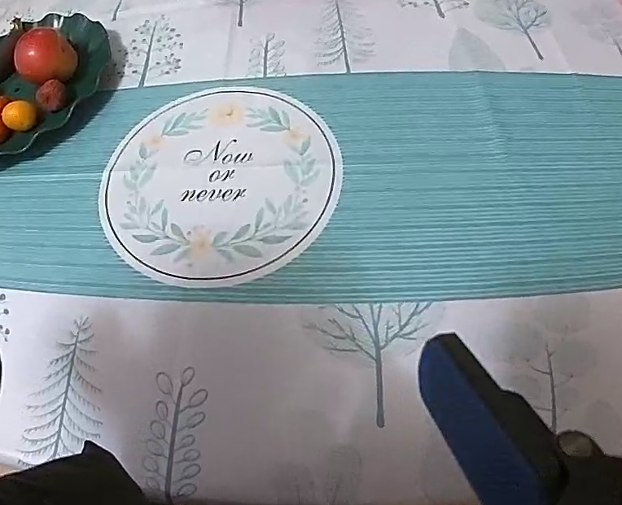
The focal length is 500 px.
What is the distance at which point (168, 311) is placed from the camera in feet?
1.121

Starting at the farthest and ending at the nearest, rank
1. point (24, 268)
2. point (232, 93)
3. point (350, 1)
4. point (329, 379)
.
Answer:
point (350, 1)
point (232, 93)
point (24, 268)
point (329, 379)

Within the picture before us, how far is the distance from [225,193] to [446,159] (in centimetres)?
18.3

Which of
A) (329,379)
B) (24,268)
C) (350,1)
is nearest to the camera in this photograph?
(329,379)

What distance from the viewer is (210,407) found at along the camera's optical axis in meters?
0.308

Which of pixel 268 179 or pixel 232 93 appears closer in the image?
pixel 268 179

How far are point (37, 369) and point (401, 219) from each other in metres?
0.292

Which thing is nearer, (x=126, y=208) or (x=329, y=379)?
(x=329, y=379)

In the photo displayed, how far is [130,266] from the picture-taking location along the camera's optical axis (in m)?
0.360

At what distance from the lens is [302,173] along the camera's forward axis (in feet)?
1.294

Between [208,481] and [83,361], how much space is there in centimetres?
12.5

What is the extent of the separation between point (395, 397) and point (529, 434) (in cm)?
22.8

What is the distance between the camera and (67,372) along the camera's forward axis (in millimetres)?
319

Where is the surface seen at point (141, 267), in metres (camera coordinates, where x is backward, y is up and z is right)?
(-0.359, -0.012, -0.127)

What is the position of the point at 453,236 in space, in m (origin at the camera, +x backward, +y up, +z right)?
(-0.360, 0.010, 0.106)

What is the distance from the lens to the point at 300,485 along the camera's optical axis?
283 millimetres

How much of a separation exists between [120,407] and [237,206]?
0.175 meters

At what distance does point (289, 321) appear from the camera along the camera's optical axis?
13.20 inches

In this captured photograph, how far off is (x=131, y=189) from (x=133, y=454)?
0.711ft

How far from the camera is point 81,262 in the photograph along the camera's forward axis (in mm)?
362

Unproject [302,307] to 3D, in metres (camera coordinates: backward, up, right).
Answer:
(-0.340, -0.038, -0.005)

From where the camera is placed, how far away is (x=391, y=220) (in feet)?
1.212

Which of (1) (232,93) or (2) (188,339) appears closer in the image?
(2) (188,339)
